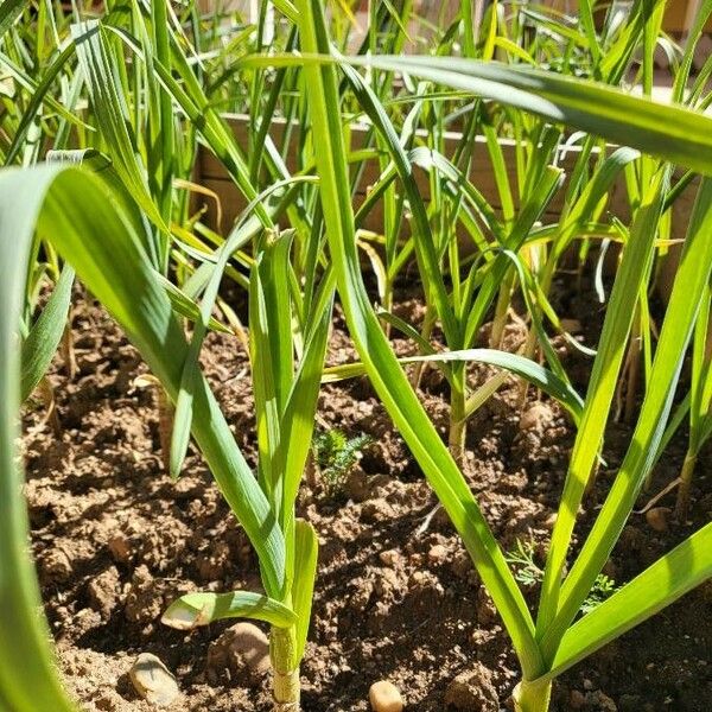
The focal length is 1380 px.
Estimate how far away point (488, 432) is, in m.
1.05
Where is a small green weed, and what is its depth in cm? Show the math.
Location: (536, 576)
Endpoints: (504, 555), (608, 597)
Size in the image = √((608 - 504)² + (597 - 555)²) = 112 px
Actual size ≈ 7.0 cm
Distance = focal length × actual size / size in the image = 1380 × 7.0 / 112 = 86.2 cm
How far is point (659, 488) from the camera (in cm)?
99.3
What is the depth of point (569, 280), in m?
1.27
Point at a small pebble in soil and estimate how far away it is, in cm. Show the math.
Location: (153, 680)
Endpoints: (137, 658), (170, 703)
Size in the image = √((170 - 137)² + (703 - 658)²) = 56 px
Actual size ≈ 3.4 cm
Distance = focal length × actual size / size in the image = 1380 × 3.4 / 56 = 83.8 cm
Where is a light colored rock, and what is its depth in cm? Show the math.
Location: (240, 655)
Endpoints: (208, 672), (268, 640)
Size in the image = √((268 - 208)² + (672 - 640)²) = 68 px
Actual size ≈ 4.2 cm
Distance = focal length × actual size / size in the image = 1380 × 4.2 / 68 = 85.2 cm
